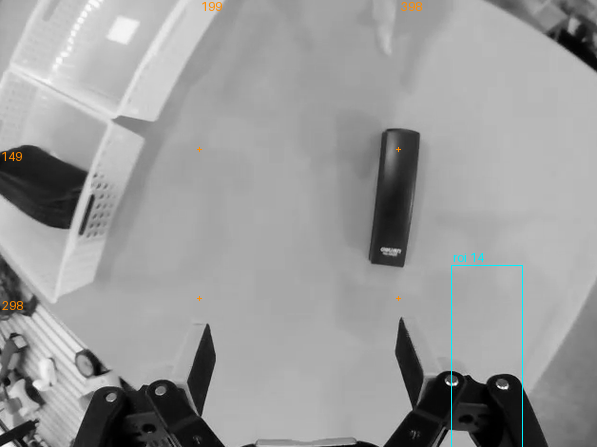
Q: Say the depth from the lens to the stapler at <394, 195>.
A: Approximately 262 millimetres.
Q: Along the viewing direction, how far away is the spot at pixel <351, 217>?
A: About 315 millimetres.
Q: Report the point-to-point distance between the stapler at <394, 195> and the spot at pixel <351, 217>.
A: I'd say 61 millimetres.
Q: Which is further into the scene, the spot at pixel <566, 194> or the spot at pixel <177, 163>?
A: The spot at pixel <177, 163> is the more distant one.
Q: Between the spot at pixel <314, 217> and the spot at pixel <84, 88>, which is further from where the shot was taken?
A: The farther one is the spot at pixel <84, 88>.
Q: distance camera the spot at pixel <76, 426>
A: Its depth is about 588 millimetres.
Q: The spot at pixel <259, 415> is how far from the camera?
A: I'd say 340 millimetres.
